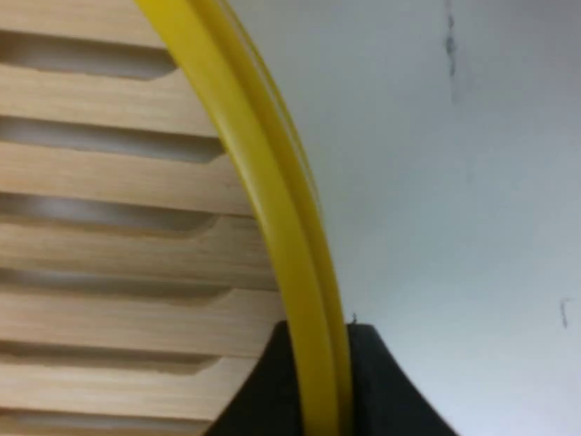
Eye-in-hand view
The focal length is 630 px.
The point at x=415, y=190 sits 142 millimetres from the camera.
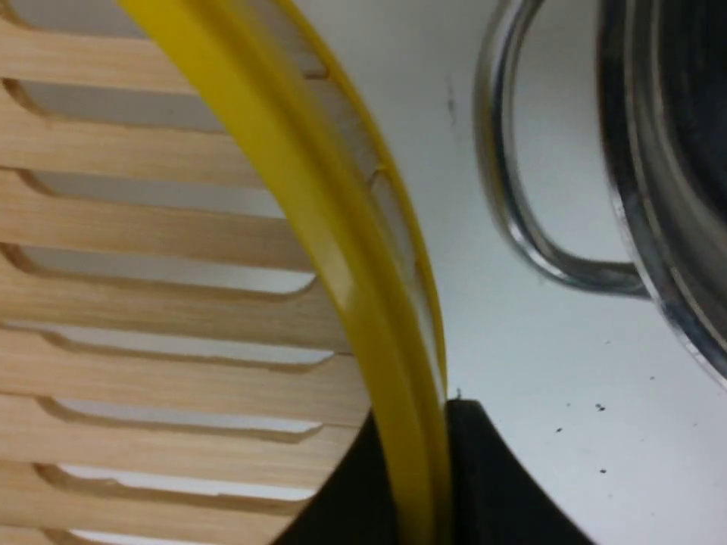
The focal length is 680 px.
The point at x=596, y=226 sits 241 millimetres from the camera.
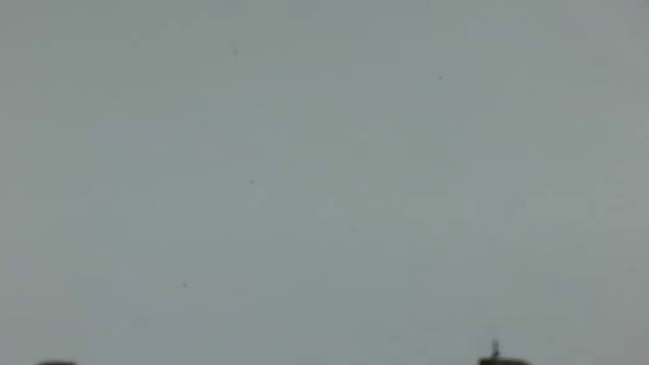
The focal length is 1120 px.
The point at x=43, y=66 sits 385 millimetres from the camera.
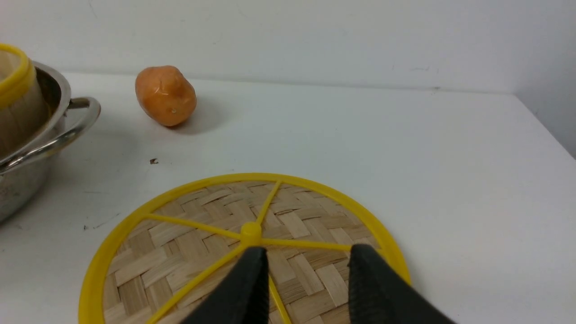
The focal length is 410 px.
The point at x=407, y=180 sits 403 millimetres from the camera.
